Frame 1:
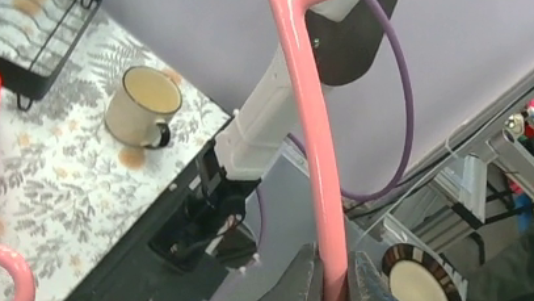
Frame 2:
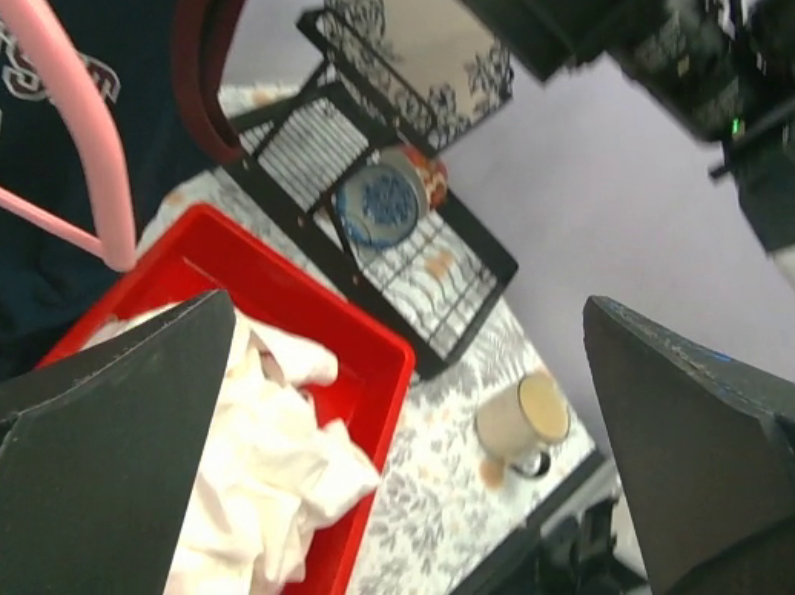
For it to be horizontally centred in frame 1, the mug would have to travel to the right.
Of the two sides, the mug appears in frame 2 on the right.
